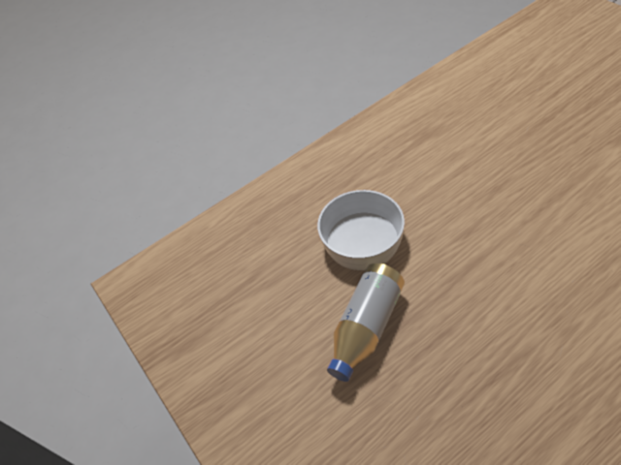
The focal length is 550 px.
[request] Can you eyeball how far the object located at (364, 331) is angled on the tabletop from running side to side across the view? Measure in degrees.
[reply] 63
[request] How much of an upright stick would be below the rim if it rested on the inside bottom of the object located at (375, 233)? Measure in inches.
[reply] 1.6
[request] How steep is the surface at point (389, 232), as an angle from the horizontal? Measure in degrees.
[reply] 1
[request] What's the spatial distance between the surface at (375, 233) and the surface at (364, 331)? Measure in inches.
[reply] 7.7
